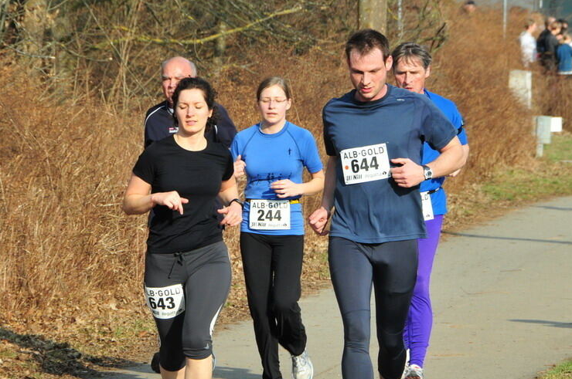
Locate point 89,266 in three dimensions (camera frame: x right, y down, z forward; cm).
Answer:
(-162, 64, 975)

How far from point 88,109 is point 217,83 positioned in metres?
3.88

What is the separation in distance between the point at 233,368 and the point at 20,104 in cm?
397

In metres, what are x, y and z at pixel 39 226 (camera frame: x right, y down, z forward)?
(-1.94, 0.29, 9.29)

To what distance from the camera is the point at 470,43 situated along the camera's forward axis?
69.4 feet

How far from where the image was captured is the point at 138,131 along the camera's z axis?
39.4 feet

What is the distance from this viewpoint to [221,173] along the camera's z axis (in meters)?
6.03

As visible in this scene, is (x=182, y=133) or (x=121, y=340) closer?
(x=182, y=133)

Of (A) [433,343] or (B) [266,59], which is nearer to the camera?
(A) [433,343]

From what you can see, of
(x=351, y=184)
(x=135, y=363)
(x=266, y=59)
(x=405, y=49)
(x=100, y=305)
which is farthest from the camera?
(x=266, y=59)

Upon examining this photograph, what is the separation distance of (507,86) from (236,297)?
34.1ft

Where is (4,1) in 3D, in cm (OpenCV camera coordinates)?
(-313, -209, 1319)

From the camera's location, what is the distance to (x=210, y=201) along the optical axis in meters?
5.96

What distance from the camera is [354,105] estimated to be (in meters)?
5.51

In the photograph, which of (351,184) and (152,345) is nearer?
(351,184)

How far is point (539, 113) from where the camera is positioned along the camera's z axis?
23737mm

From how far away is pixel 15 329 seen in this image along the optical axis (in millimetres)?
8770

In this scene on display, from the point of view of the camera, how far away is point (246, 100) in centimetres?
1356

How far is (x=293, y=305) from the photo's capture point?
23.3ft

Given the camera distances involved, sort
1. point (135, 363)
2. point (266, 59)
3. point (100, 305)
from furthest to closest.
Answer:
point (266, 59), point (100, 305), point (135, 363)

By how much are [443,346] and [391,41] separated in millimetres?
10336

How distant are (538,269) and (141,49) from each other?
23.7ft

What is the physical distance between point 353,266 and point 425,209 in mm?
1548
